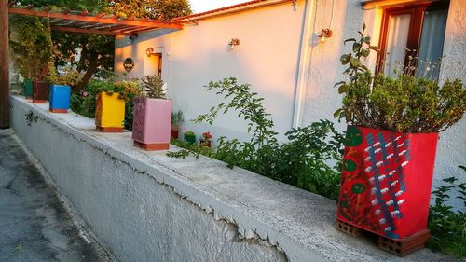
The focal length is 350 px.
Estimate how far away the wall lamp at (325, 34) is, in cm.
539.5
